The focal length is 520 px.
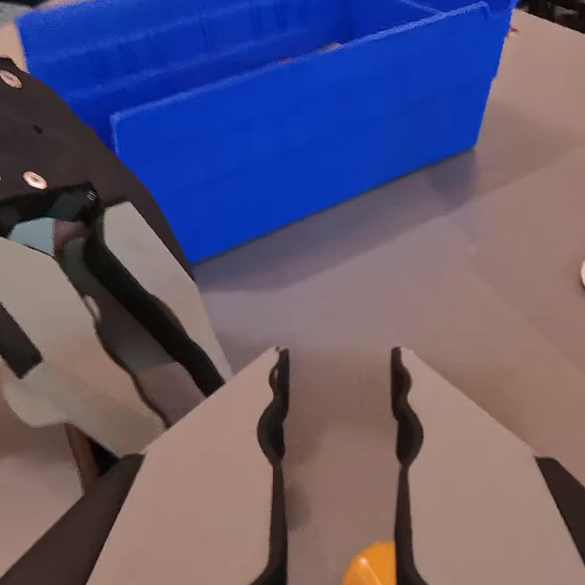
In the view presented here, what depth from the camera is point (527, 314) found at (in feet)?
0.943

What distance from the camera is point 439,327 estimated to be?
288 mm

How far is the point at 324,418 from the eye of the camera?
24.9cm

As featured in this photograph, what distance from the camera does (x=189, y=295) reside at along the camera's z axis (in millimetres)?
222

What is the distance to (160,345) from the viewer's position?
0.736 feet

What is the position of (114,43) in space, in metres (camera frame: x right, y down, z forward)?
(-0.131, -0.179, 0.461)

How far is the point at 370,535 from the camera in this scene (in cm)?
19.8

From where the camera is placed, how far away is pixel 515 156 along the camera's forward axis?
424 millimetres

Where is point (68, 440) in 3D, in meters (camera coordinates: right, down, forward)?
(-0.110, 0.076, 0.258)

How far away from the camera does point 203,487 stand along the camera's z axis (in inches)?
3.30

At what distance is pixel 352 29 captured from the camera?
54.2 centimetres
